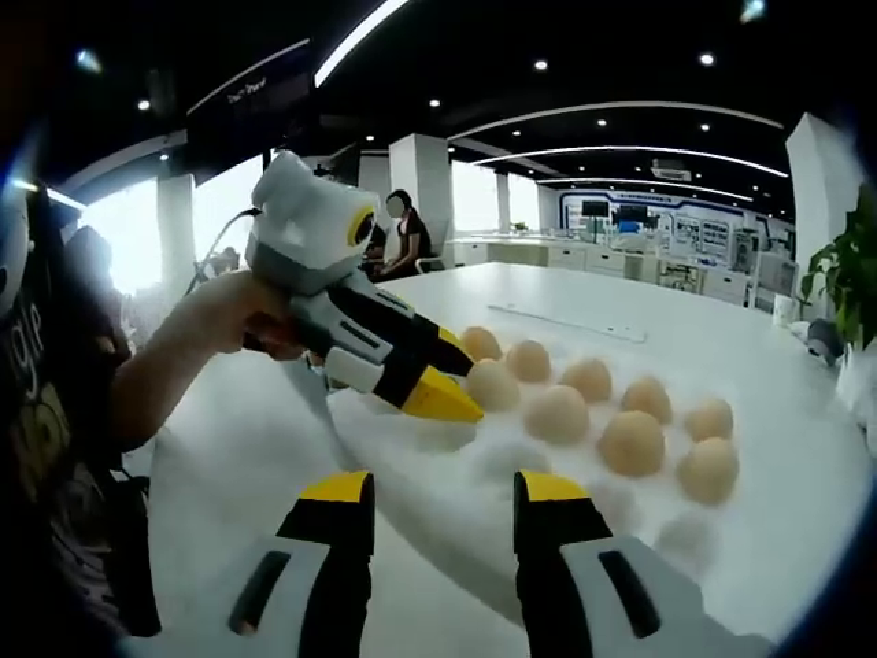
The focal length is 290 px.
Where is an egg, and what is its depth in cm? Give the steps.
Location: (491, 385)
Opposite edges: (474, 367), (514, 407)
Apparent size = sqrt((514 - 474)^2 + (407 - 367)^2) = 57 px
True size: about 4.0 cm
Distance = focal length * true size / apparent size = 290 * 4.0 / 57 = 20.4 cm
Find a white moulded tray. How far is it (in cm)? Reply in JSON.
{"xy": [411, 466], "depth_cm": 14.9}
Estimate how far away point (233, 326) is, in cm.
16.1
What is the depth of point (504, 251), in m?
3.13
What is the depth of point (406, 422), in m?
0.18
